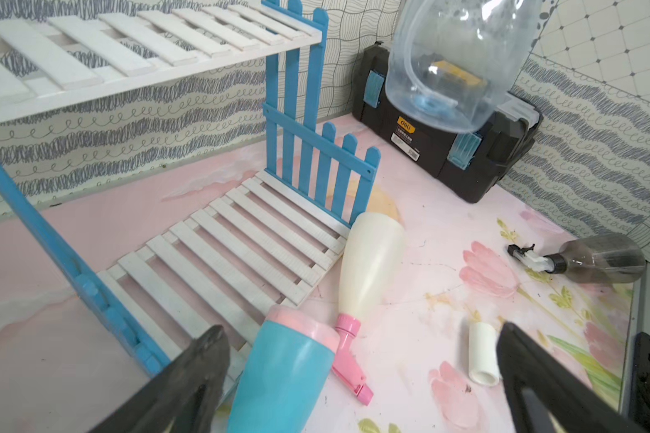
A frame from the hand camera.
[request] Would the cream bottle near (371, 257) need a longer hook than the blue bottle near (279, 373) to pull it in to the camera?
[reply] yes
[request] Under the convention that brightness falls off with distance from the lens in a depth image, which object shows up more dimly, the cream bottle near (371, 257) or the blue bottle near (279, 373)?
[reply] the cream bottle
